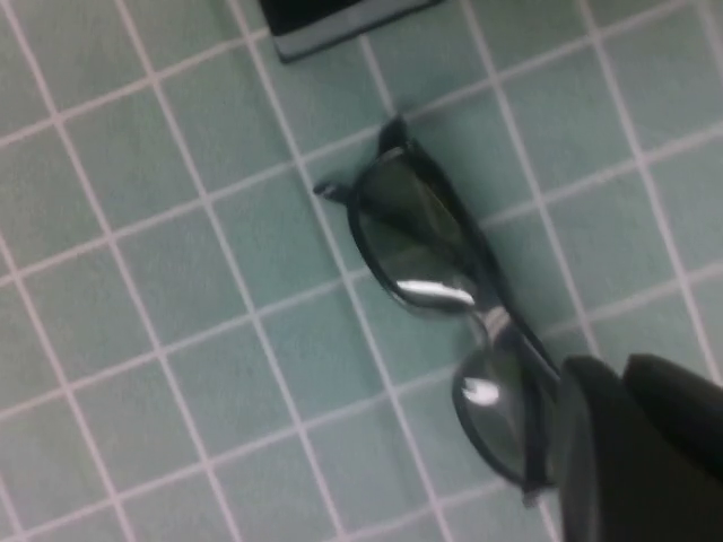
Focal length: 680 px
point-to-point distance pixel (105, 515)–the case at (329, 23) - 20.9 cm.
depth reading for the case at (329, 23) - 24.7 cm.
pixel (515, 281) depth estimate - 26.4 cm.
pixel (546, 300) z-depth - 26.5 cm.
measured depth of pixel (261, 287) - 26.6 cm.
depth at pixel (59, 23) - 25.8 cm.
